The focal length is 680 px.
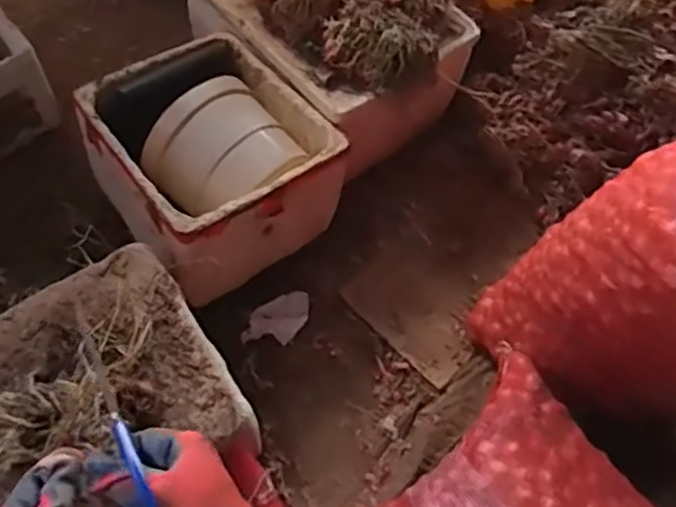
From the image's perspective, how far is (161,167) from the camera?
140.3 centimetres

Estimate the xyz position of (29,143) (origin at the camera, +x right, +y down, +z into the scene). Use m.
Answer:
(-0.805, -0.288, 1.672)

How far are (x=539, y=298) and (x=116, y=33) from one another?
142.7cm

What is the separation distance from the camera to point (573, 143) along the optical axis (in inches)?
73.23

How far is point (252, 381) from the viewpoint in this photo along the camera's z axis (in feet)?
4.96

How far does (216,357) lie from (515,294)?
0.69 meters

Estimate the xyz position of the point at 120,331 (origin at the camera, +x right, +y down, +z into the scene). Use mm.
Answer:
(-368, 124, 1142)

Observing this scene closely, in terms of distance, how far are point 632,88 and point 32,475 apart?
1784 mm

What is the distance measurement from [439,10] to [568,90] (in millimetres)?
519

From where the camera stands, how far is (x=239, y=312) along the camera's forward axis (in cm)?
157.3

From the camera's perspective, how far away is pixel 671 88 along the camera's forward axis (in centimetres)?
182.4

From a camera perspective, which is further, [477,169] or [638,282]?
[477,169]

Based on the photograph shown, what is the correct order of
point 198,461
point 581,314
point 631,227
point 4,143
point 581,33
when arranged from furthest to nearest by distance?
point 581,33 → point 4,143 → point 581,314 → point 631,227 → point 198,461

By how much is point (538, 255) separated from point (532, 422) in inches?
12.54

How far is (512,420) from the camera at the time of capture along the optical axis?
127.0cm

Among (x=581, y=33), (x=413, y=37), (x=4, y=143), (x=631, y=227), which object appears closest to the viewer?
(x=631, y=227)

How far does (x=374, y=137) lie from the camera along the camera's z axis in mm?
1520

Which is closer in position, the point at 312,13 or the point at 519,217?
the point at 312,13

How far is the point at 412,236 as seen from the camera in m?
1.72

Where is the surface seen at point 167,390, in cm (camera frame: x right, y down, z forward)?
(-29.4, 22.3, 117.5)

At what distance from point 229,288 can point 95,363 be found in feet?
1.52

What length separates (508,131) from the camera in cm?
178.8

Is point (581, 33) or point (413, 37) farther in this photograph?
point (581, 33)
